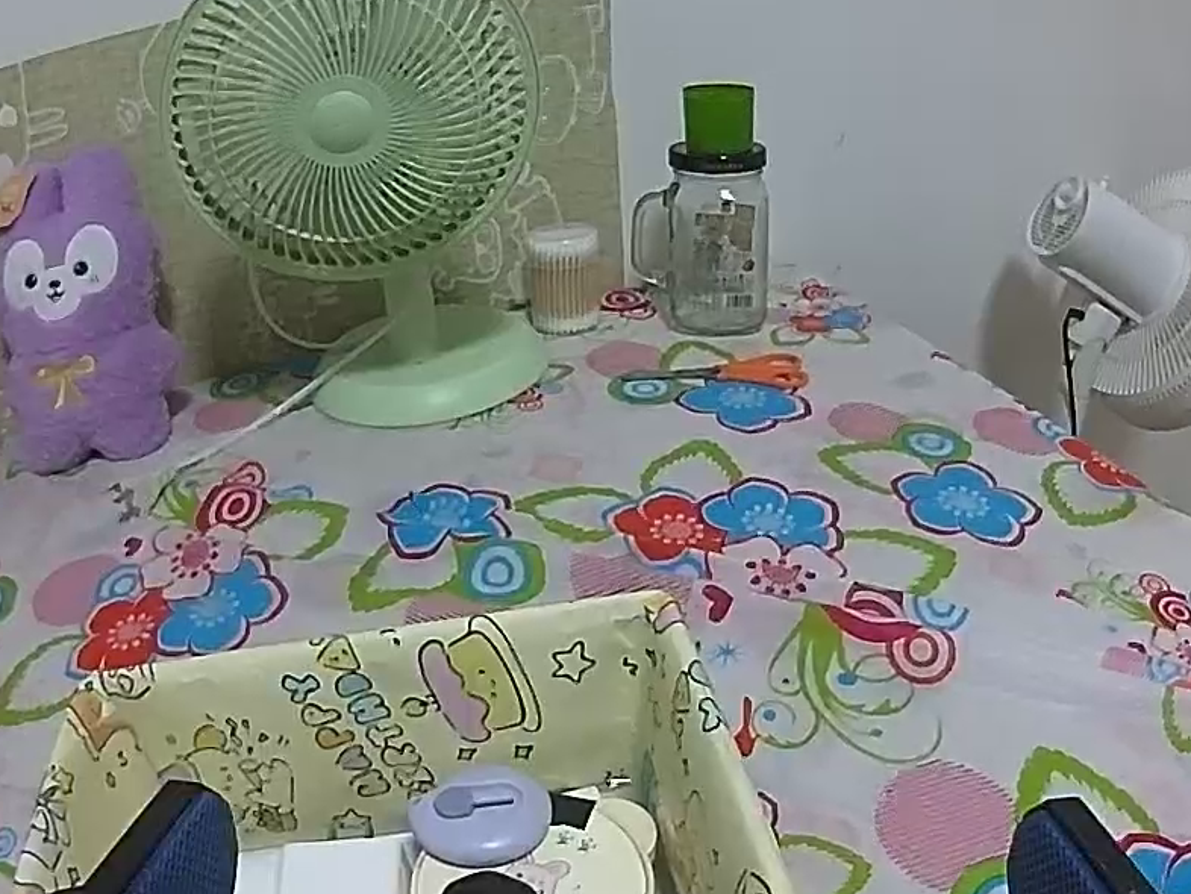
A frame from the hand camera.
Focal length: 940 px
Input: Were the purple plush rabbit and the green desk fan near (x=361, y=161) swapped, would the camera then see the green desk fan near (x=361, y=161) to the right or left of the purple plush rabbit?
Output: left
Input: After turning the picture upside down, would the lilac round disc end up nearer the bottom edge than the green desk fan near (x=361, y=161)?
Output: no
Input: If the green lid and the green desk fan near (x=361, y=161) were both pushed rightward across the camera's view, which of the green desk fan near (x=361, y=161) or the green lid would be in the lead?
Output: the green lid
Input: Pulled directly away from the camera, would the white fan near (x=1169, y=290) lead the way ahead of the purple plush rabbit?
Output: yes
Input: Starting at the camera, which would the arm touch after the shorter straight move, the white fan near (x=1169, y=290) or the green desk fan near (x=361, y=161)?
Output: the green desk fan
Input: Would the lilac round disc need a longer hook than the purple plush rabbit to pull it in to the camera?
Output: no
